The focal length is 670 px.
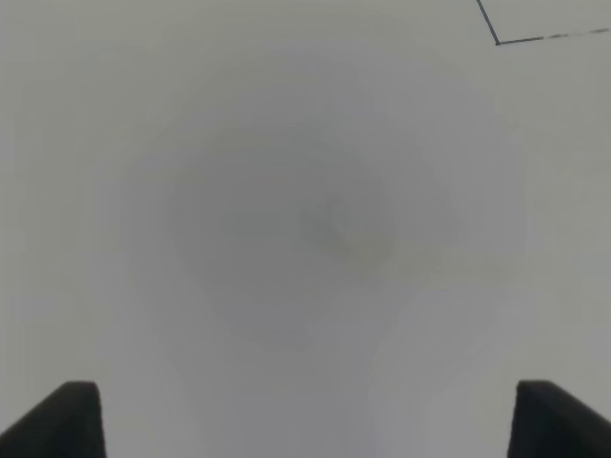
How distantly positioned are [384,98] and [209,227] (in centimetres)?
10.8

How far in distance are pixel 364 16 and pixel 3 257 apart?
213 millimetres

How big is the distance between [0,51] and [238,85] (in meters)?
0.126

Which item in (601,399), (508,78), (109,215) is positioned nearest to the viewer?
(601,399)

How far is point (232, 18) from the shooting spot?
1.170ft

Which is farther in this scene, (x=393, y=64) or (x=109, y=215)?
(x=393, y=64)

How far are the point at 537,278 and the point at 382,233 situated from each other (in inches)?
2.46

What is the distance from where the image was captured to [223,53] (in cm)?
34.1

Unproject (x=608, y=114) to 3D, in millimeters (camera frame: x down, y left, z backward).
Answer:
(-52, -138, -316)

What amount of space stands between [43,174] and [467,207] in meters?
0.185

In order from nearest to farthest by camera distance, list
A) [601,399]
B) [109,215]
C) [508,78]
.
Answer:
[601,399], [109,215], [508,78]

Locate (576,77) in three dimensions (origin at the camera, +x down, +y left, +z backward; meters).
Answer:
(-0.073, -0.129, -0.329)

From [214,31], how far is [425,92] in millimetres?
114

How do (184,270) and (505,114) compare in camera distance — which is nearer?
(184,270)

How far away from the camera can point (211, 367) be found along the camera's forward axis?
247 millimetres

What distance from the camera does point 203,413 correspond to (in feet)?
0.780

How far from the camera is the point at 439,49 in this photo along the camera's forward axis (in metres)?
0.341

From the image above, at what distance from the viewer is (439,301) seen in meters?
0.263

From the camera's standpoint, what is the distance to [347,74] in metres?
0.332

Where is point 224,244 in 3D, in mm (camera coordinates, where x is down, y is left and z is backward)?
(6, 33, -277)

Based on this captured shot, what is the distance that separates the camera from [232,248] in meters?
0.276

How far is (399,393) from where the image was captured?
0.796 feet
